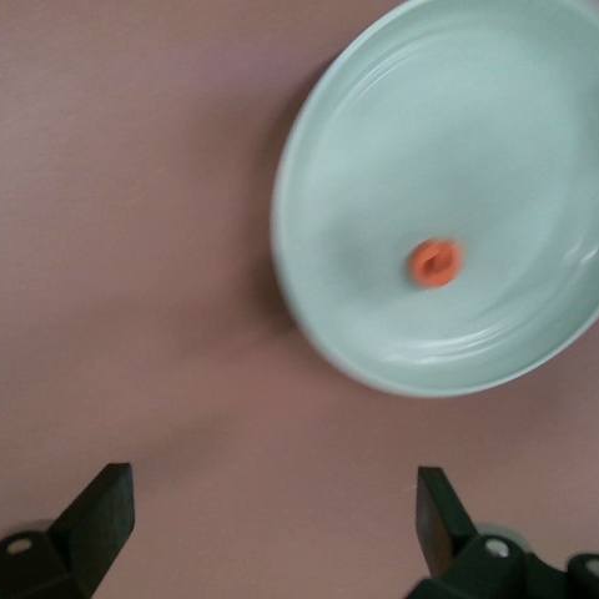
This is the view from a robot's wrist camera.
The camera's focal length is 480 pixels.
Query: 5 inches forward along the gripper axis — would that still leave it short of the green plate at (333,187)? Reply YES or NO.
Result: NO
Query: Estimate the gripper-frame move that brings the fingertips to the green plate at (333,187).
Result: Right 0.9 inches; up 4.2 inches; forward 3.2 inches
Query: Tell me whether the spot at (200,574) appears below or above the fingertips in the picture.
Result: Below
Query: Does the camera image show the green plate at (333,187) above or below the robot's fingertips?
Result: Above
